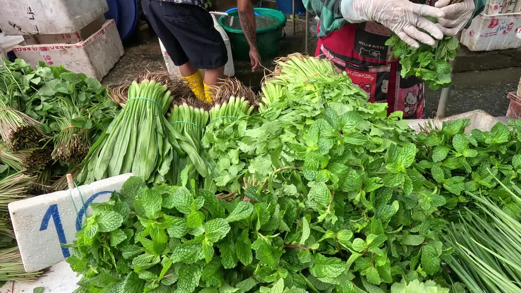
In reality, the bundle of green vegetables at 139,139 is 0.15 m wide.
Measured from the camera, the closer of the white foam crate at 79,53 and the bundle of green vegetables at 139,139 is the bundle of green vegetables.
